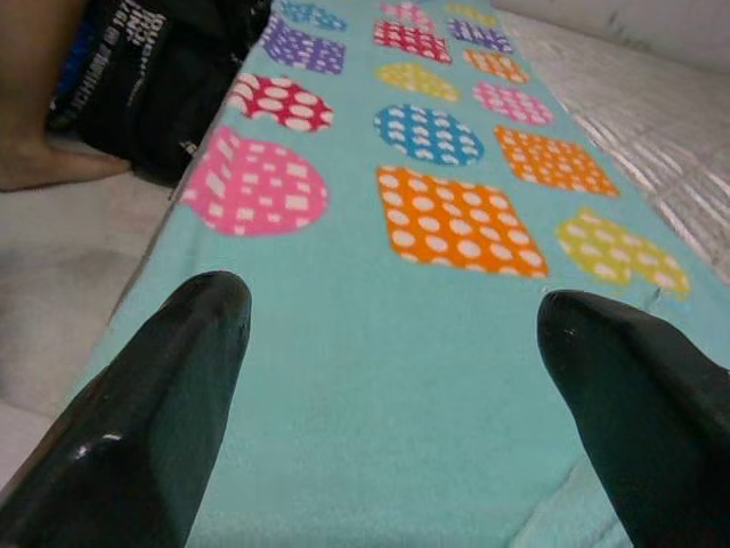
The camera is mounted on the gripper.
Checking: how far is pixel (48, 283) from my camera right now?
It's about 78.9 centimeters away.
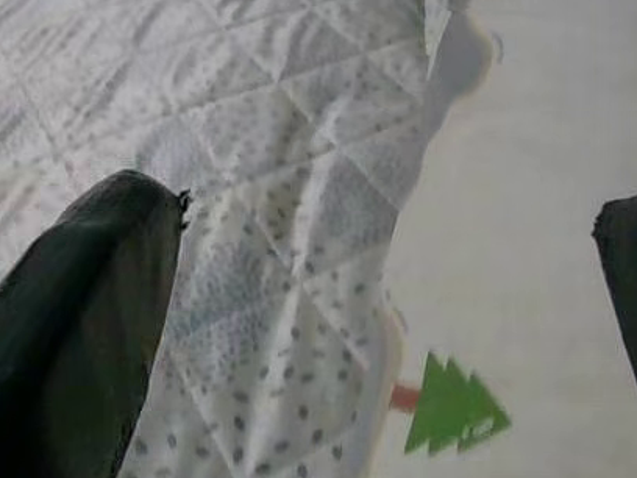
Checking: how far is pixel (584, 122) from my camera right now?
It's about 29.7 centimeters away.
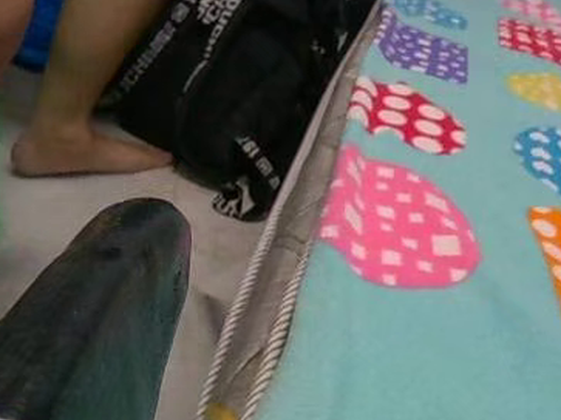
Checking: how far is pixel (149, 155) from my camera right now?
It's about 110.5 centimeters away.
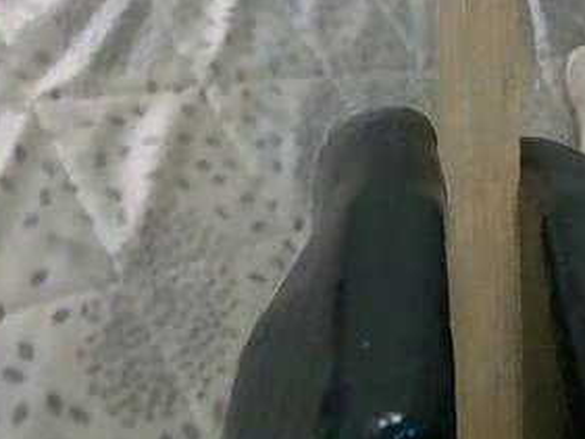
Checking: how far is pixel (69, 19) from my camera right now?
It's about 45.5 centimeters away.
